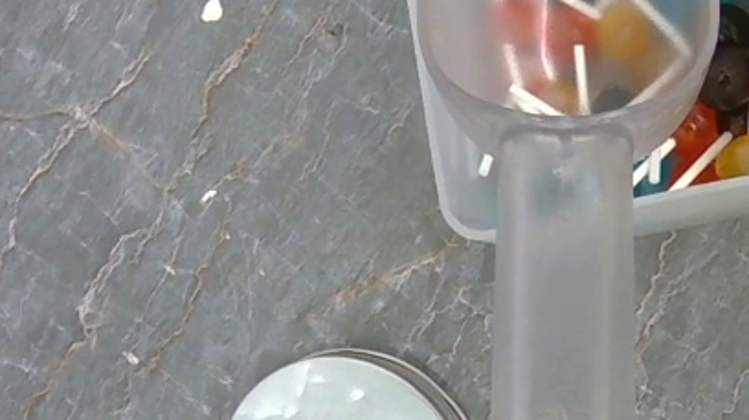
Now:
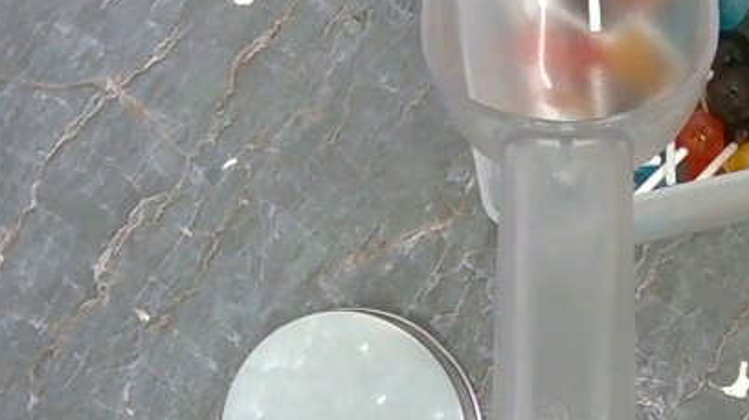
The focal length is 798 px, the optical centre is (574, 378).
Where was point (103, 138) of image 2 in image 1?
[77, 171]
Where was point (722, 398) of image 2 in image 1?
out of view
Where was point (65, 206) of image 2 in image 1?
[44, 244]
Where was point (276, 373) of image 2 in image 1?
out of view
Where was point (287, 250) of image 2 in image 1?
[274, 287]
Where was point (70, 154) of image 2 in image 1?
[45, 189]
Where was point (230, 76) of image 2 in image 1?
[202, 100]
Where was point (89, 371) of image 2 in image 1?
[82, 416]
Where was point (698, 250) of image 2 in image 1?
[711, 281]
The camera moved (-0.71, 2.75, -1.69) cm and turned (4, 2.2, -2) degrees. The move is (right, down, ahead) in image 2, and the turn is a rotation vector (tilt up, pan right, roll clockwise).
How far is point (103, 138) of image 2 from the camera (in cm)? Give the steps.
In image 1: (77, 171)
Lens distortion: small
With the camera's turn undone = (77, 171) rotated by (-4, -2.2, 2) degrees = (49, 207)
Parallax in y = 207 − 138 = 69 px
Pixels from centre = 207 − 378 = -171 px
Depth = (focal length × move down − pixels from centre × move ahead) ÷ parallax = (798 × 2.75 − (-171) × (-1.69)) ÷ 69 = (2194.5 − 288.99) ÷ 69 = 1905.51 ÷ 69 = 27.6 cm
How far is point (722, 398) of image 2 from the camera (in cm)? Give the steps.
In image 1: out of view, so can't triangulate
Depth by eye ≈ 23.0 cm
